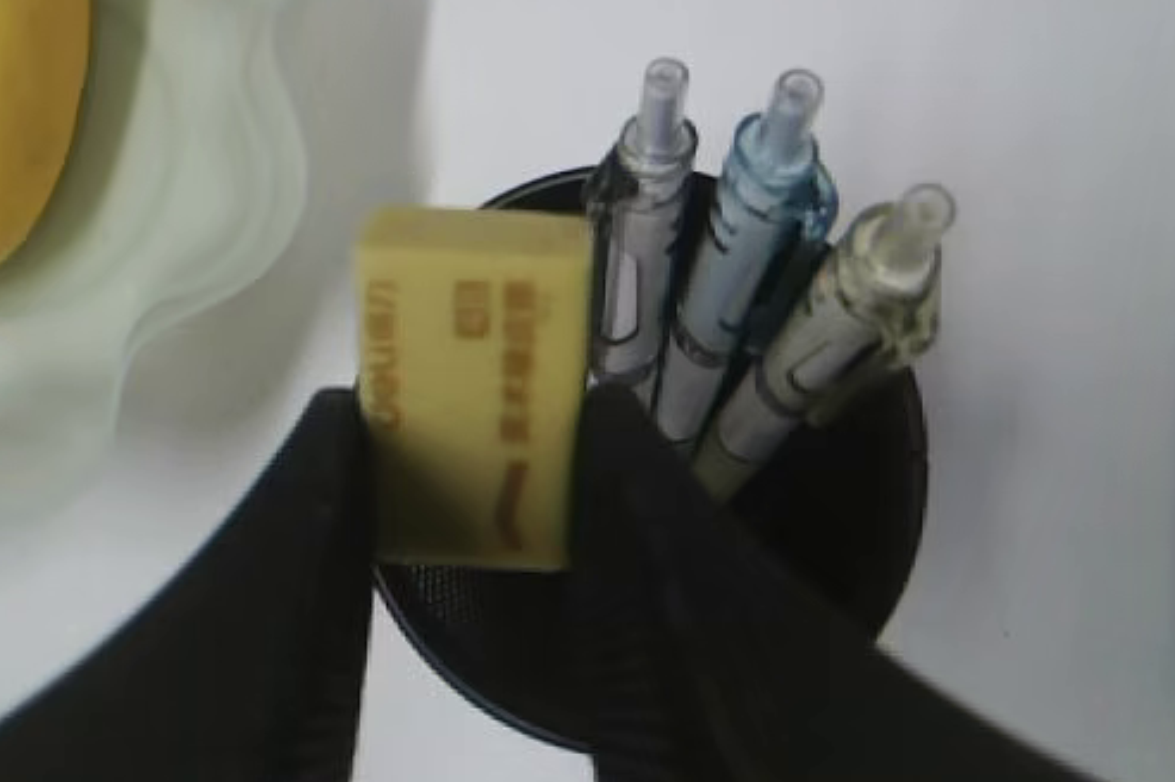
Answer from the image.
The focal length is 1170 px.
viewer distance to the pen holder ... 7.3 in
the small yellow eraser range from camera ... 4.1 in
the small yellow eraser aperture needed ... 0.8 in
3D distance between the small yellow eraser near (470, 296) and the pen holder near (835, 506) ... 4.2 in
